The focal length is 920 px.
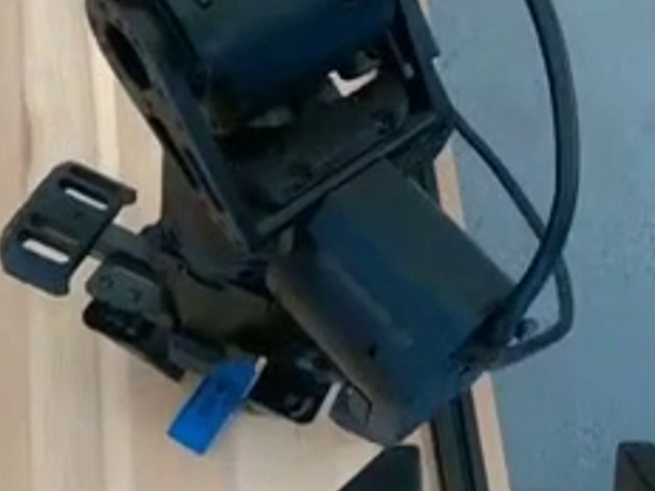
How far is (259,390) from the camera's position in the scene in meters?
0.392

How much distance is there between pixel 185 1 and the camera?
22.9 cm

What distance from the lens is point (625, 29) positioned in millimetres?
1763

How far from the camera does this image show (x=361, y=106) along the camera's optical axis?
0.909 ft

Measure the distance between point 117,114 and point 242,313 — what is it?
20.6 cm

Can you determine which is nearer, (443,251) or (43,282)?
(443,251)

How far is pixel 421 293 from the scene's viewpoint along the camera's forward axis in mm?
259

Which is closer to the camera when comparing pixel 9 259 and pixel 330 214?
pixel 330 214

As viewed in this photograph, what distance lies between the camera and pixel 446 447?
45.4 centimetres

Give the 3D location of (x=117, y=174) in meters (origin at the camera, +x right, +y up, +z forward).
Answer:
(-0.108, 0.036, 0.503)

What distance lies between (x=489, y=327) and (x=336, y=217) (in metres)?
0.055

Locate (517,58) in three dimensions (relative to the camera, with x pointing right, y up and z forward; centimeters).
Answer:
(35.7, 34.4, 170.7)

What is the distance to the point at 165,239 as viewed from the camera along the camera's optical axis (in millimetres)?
336

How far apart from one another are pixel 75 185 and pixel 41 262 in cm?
3.9

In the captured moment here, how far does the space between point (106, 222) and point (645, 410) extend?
123.5 cm

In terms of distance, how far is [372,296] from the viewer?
26.4cm

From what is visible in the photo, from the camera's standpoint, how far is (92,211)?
39.2cm

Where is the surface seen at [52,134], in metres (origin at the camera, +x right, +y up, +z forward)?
(-0.141, 0.056, 0.506)

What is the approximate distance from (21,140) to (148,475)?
0.622ft

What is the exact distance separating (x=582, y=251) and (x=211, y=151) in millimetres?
1379
